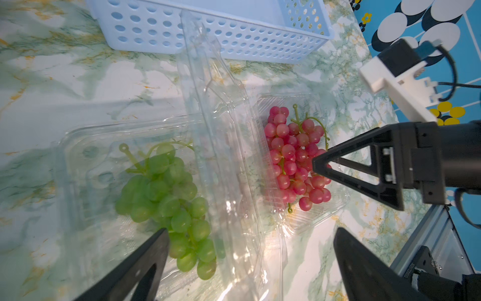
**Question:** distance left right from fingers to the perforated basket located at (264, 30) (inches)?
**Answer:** 0.9 inches to the right

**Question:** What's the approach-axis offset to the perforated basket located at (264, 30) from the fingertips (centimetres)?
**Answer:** 20.6 centimetres

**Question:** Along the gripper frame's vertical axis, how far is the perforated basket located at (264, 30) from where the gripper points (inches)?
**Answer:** 4.3 inches up

